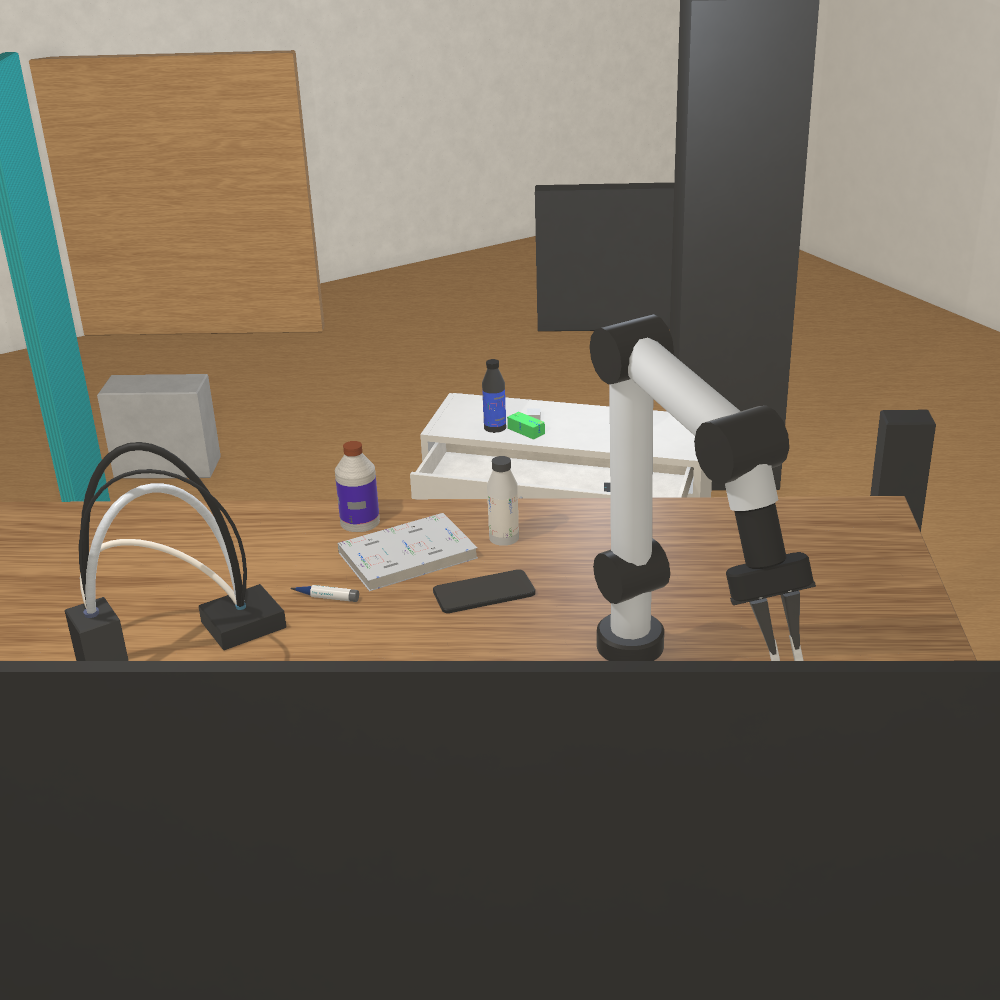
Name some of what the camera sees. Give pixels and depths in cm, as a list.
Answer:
- phone [483,591]: 201.2 cm
- marker [329,592]: 201.2 cm

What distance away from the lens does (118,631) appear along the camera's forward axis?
1818 millimetres

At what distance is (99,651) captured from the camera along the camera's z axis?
1815 mm

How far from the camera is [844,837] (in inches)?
60.32

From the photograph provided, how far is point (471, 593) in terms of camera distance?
200.9 centimetres

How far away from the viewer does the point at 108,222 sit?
15.500ft

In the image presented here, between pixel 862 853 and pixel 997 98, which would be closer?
pixel 862 853

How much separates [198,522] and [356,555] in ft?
1.04

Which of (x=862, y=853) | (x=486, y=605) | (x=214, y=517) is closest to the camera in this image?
(x=862, y=853)

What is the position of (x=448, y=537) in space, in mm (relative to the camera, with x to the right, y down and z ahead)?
(-82, 60, 2129)

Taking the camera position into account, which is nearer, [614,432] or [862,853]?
[862,853]

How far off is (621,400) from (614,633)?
36.0 cm

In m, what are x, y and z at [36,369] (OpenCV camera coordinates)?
(-1.150, -0.324, 3.320)

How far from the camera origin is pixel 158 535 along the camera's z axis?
2.20m

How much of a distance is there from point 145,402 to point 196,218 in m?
1.12

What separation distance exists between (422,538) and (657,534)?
0.38 m

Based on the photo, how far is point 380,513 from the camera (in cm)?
224.2

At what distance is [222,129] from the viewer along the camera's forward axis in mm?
4542
